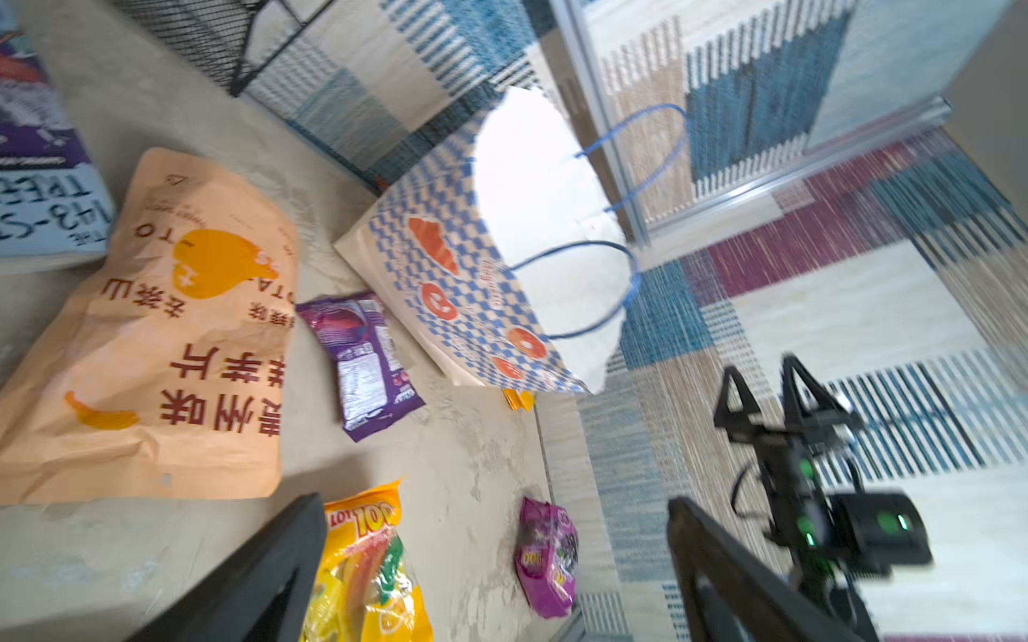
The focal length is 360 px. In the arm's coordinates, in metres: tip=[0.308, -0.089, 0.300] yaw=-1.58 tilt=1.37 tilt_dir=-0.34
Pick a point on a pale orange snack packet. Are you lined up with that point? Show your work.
Pale orange snack packet: pixel (141, 397)
Going straight down, the gripper lands at: (53, 595)
Error right in the picture ≈ -0.025 m (as if seen from straight overhead; perspective puts the point's pixel right of the landing spot)
Error up in the picture ≈ 0.098 m
Picture right, in the arm's axes = (cos(yaw), sin(yaw)) = (cos(-1.58), sin(-1.58)) = (-0.009, -1.000)
Picture up, in the arm's axes = (-sin(yaw), cos(yaw)) = (1.000, -0.009)
Move = error right * picture right + error up * picture up = -0.025 * (-0.009, -1.000) + 0.098 * (1.000, -0.009) = (0.098, 0.024) m
Goal = tip + move = (0.308, -0.089) + (0.098, 0.024) = (0.406, -0.065) m
Length of the move = sqrt(0.098^2 + 0.024^2) = 0.101 m
Lined up (within 0.02 m)? 0.101 >= 0.02, so no
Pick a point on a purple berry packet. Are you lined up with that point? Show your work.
Purple berry packet: pixel (380, 397)
Going straight down, the gripper lands at: (53, 595)
Error right in the picture ≈ 0.177 m
Error up in the picture ≈ 0.192 m
Picture right, in the arm's axes = (cos(yaw), sin(yaw)) = (cos(-1.58), sin(-1.58)) = (-0.009, -1.000)
Picture up, in the arm's axes = (-sin(yaw), cos(yaw)) = (1.000, -0.009)
Move = error right * picture right + error up * picture up = 0.177 * (-0.009, -1.000) + 0.192 * (1.000, -0.009) = (0.190, -0.179) m
Goal = tip + move = (0.308, -0.089) + (0.190, -0.179) = (0.498, -0.268) m
Length of the move = sqrt(0.190^2 + (-0.179)^2) = 0.261 m
Lined up (within 0.02 m)? 0.261 >= 0.02, so no
